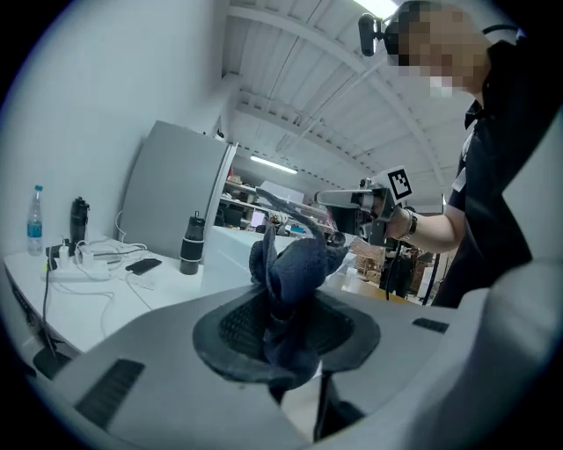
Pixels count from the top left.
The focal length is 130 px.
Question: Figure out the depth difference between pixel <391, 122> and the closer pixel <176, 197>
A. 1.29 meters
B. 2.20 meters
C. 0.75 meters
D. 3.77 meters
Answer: C

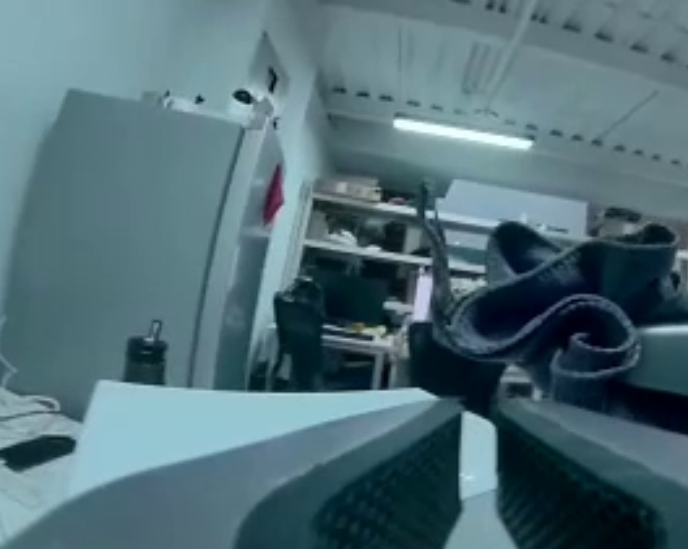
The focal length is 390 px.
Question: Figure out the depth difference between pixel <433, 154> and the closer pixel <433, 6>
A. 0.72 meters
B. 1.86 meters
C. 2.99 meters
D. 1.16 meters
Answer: B

